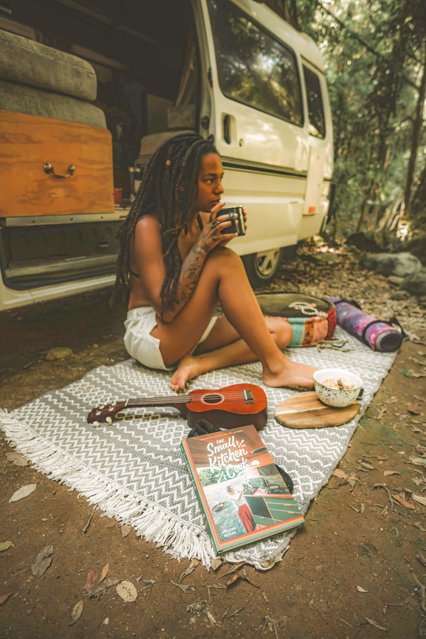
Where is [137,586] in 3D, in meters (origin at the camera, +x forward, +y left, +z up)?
(0.91, 0.20, -0.69)

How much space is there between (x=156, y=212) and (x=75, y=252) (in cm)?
55

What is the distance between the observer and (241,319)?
166 centimetres

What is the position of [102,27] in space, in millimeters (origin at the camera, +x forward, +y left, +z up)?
(3189, 1005, 2654)

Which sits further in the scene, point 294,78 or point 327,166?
point 327,166

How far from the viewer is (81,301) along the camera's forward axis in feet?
10.1

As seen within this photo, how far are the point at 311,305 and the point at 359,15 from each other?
7.64 metres

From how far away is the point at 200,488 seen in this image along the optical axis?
1.08 meters

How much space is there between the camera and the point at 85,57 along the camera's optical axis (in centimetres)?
333

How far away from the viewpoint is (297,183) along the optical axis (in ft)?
11.3

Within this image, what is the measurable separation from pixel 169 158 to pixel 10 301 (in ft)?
3.22

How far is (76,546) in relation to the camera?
101 cm

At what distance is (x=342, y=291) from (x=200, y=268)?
2663mm

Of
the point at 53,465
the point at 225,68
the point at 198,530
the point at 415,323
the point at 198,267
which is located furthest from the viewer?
the point at 415,323

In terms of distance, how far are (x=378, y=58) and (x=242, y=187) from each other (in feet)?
13.9

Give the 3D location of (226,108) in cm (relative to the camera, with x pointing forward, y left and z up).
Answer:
(232, -9, 140)

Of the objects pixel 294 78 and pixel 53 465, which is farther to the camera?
pixel 294 78

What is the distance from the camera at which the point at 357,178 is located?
5766mm

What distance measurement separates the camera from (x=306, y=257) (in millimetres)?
5281

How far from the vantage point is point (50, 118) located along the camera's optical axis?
1.55 m

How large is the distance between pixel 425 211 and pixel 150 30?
4.98m

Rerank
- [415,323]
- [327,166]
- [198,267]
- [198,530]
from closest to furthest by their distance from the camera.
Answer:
[198,530] < [198,267] < [415,323] < [327,166]
